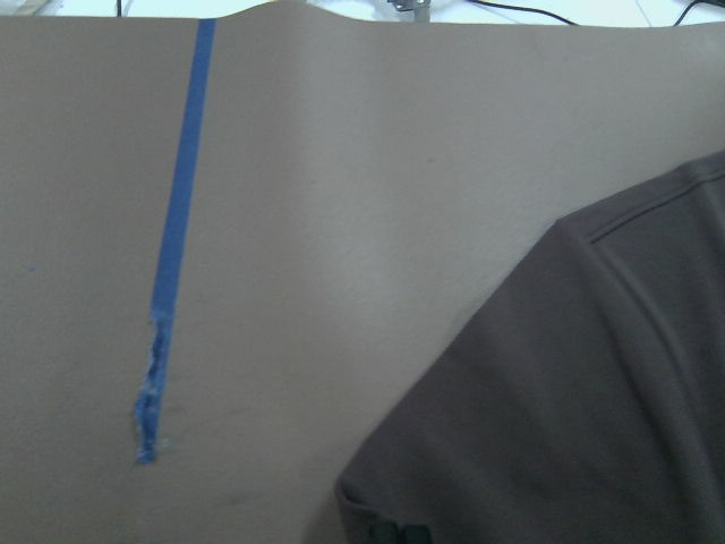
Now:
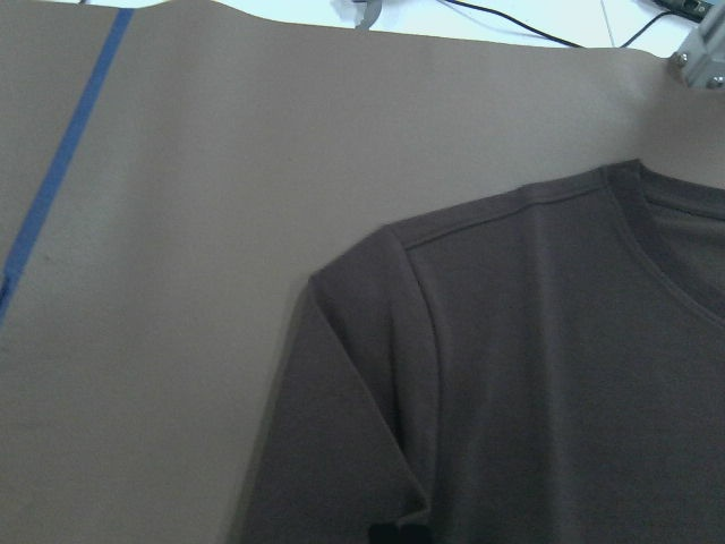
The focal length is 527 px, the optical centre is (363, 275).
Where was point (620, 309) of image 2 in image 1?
out of view
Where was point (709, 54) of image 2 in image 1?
out of view
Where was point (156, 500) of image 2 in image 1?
out of view
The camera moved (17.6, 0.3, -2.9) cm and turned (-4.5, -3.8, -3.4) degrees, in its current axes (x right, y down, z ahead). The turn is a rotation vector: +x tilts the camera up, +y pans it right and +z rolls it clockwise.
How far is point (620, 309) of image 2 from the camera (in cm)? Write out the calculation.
In image 1: out of view, so can't triangulate
Estimated depth ≈ 25.7 cm
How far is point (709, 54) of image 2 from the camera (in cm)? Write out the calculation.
In image 1: out of view, so can't triangulate
Estimated depth ≈ 33.8 cm
